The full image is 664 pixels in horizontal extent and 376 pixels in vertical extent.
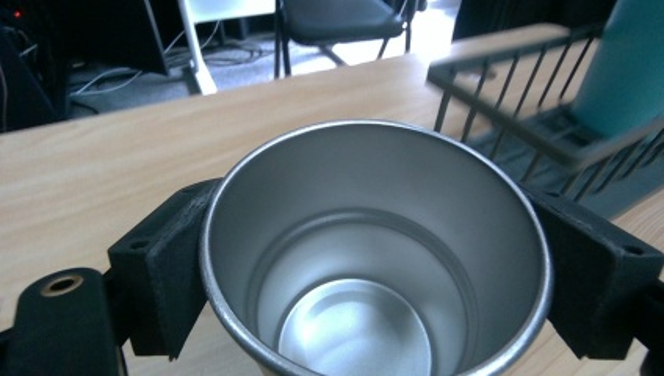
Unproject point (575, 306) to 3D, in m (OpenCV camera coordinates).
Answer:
(0.052, 0.025, 0.072)

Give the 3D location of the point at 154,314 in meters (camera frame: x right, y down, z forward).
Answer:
(-0.035, 0.025, 0.066)

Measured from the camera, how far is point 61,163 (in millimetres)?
275

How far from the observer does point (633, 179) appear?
25.2 cm

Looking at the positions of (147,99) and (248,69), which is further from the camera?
(248,69)

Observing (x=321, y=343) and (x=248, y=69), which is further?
(x=248, y=69)

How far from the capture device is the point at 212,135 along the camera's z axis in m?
0.309

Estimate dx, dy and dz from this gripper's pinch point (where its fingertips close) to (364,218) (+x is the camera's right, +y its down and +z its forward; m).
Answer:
(0.001, 0.003, 0.004)

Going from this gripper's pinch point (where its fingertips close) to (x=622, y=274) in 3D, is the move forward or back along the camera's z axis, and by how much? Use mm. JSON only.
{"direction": "back", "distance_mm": 50}

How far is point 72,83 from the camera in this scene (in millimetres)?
1597

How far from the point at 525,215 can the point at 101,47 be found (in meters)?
1.888

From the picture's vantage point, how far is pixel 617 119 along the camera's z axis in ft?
0.839

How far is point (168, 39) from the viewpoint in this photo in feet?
5.732

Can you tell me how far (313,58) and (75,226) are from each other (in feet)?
5.819

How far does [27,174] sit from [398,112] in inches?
12.82

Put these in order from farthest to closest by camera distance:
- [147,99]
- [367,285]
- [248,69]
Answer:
[248,69] > [147,99] > [367,285]

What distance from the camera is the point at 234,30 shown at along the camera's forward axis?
193.0 cm

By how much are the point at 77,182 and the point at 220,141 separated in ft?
0.367

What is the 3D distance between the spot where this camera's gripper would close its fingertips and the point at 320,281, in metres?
0.031

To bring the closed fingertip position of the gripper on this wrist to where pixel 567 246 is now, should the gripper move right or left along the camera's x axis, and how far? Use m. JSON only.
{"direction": "right", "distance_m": 0.042}

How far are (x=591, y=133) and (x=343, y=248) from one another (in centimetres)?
26.6

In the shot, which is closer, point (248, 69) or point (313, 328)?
point (313, 328)

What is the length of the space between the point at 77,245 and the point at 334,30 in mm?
952

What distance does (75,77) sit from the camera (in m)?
1.635

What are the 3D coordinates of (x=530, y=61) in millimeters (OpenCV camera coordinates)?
(261, -167, 445)

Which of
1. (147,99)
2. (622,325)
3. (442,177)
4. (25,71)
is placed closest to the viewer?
(622,325)

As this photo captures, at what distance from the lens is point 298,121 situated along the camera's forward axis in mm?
330
